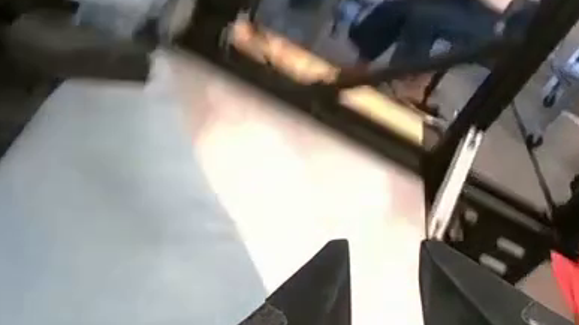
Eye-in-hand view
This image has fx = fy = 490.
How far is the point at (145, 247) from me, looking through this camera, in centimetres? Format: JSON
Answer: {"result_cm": 41.3}
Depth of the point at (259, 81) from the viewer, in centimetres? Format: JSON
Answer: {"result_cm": 68.0}
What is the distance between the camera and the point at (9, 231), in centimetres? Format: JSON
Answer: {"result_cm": 37.3}
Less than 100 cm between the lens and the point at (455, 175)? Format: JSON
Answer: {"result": true}
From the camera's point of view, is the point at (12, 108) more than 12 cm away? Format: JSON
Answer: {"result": true}
